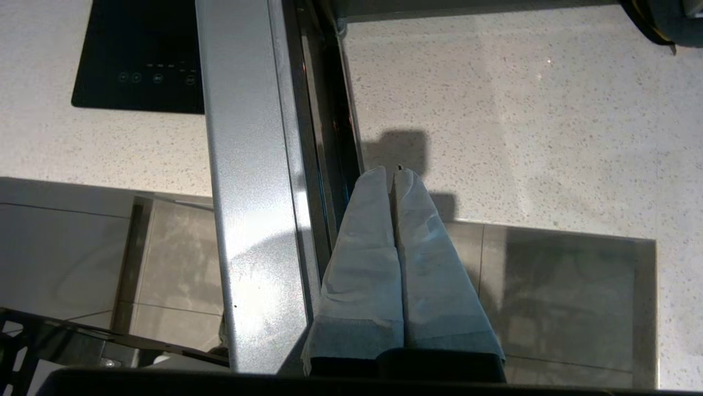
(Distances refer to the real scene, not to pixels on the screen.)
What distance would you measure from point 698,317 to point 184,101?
606mm

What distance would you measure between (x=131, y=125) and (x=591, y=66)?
558 millimetres

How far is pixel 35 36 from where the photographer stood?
0.505 meters

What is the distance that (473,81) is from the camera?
1.302 feet

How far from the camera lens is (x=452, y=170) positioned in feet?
1.267

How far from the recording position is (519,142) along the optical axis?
14.96 inches

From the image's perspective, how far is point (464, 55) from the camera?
402mm

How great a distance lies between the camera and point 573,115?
376mm

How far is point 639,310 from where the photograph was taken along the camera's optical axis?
34.9cm

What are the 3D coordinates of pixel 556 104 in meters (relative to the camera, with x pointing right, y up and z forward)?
(0.224, 0.106, 0.380)

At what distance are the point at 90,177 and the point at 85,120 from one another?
0.082 meters

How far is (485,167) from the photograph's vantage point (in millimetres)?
381

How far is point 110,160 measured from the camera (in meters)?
0.453

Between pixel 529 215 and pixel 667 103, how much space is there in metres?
0.187

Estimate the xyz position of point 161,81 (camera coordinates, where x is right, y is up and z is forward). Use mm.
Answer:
(-248, 156, 456)

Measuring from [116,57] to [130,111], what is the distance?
85 millimetres

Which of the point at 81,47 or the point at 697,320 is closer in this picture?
the point at 697,320

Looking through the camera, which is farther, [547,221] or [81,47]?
[81,47]

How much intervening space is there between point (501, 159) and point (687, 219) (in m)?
0.187

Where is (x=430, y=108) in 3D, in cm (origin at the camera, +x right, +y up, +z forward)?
(9.0, 10.6, 40.0)
